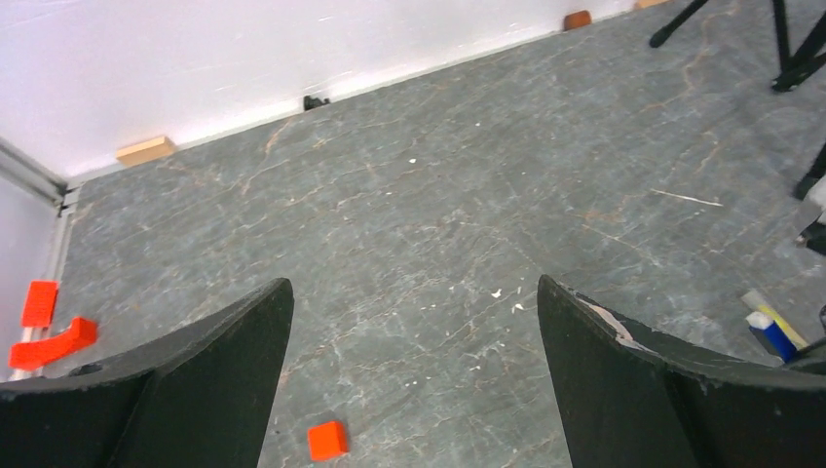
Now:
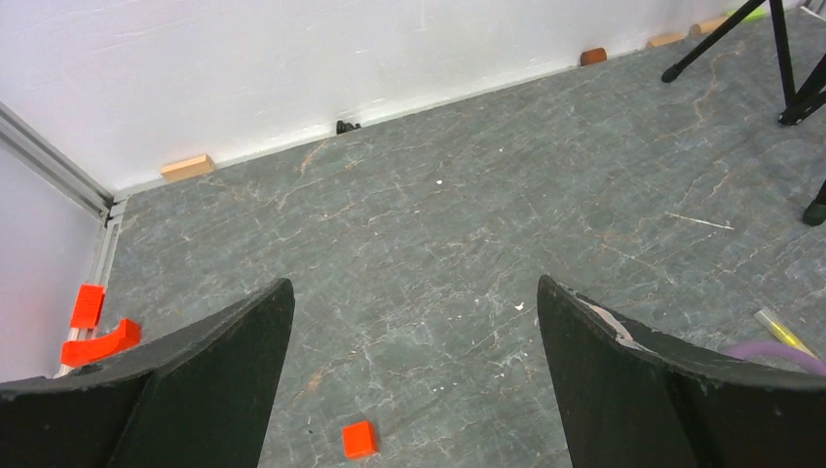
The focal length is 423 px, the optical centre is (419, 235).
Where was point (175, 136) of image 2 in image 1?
[128, 117]
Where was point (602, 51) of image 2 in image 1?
[586, 14]
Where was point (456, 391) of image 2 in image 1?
[429, 386]
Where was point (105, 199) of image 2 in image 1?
[58, 186]
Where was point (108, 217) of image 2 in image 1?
[62, 206]
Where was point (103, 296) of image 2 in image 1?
[57, 293]
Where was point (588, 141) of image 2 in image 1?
[571, 113]
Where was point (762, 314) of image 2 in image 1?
[749, 296]
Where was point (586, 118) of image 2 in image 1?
[569, 88]
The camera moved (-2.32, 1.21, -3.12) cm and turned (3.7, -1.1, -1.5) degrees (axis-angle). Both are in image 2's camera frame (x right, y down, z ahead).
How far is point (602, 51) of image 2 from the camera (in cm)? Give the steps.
In image 1: (586, 14)
Lens distortion: small
Corrected for the turn = (586, 14) rotated by (-3.7, 1.1, 1.5) degrees = (595, 51)
Disparity in x = 595 - 602 = -7 px, too small to triangulate
Estimated depth ≈ 65.8 cm
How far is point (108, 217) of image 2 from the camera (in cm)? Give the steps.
In image 1: (62, 206)
Lens distortion: small
Corrected for the turn = (62, 206) rotated by (-3.7, 1.1, 1.5) degrees = (77, 225)
Disparity in x = 77 - 108 = -31 px
Pixels from centre = 77 - 419 = -342 px
Depth = (focal length * move right - pixels from centre * move ahead) / disparity = (423 * (-2.32) - (-342) * (-3.12)) / (-31) = (-981.36 - 1067.04) / (-31) = -2048.4 / (-31) = 66.1 cm
